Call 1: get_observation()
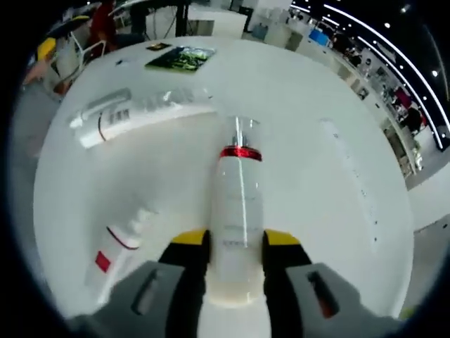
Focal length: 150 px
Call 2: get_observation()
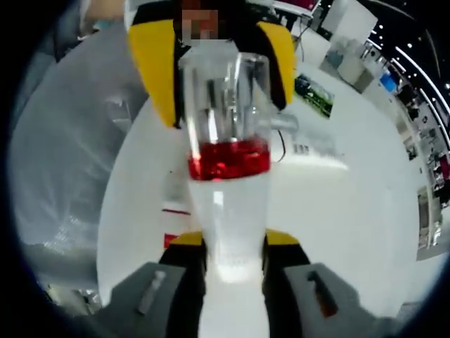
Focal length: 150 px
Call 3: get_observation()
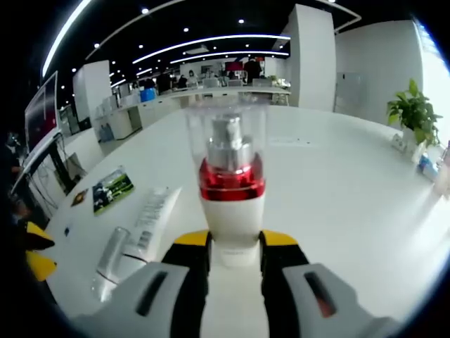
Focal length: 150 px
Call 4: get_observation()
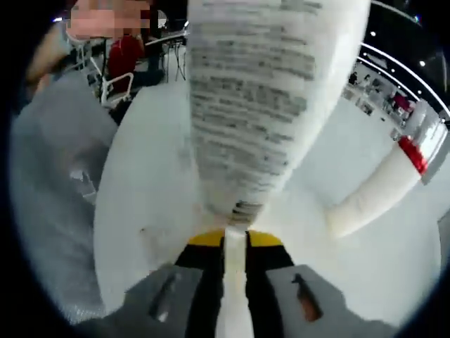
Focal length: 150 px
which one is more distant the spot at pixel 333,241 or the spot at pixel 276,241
The spot at pixel 333,241.
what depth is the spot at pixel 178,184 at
6.1 inches.
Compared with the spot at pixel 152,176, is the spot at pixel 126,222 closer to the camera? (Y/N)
Y.
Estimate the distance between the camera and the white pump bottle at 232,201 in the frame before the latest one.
3.1 inches.
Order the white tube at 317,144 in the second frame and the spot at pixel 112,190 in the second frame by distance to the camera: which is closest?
The spot at pixel 112,190 in the second frame.
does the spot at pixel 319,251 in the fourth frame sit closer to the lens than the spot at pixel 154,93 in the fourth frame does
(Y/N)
Y.
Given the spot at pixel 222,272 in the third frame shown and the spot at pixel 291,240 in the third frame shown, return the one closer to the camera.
The spot at pixel 291,240 in the third frame shown.
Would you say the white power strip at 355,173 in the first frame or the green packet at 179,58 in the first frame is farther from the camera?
The green packet.
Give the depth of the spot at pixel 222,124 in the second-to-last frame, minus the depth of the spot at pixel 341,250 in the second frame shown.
-3.4 inches.
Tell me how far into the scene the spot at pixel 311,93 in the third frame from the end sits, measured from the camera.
11.3 inches.
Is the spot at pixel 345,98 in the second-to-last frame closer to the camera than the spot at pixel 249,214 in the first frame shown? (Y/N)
N.
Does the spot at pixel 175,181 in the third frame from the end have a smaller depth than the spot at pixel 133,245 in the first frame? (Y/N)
N.
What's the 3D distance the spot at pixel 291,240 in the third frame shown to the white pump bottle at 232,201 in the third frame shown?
2.0 inches.
